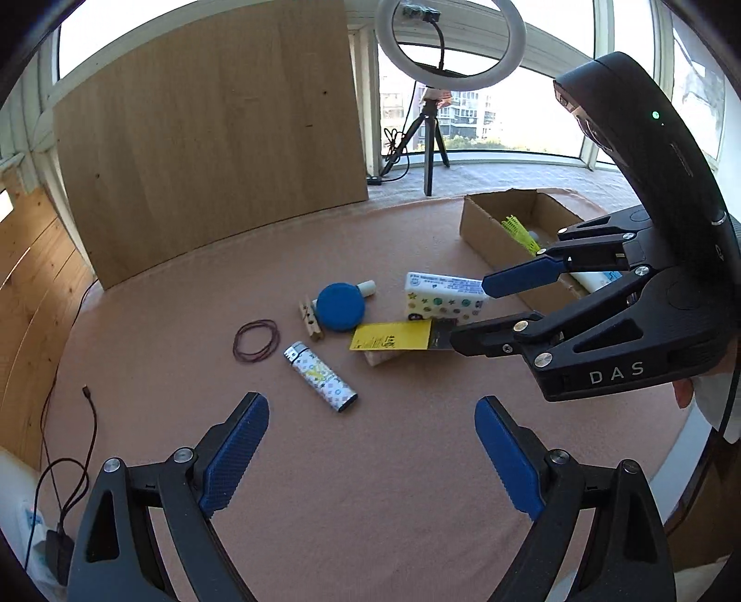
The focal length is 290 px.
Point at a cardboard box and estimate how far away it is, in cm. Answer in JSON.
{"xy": [541, 214], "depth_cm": 39.1}
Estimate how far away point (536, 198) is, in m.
0.387
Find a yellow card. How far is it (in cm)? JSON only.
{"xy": [389, 335], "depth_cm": 26.0}
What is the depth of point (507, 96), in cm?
55.8
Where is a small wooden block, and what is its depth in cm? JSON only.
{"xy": [307, 312], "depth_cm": 29.3}
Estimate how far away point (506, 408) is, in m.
0.223
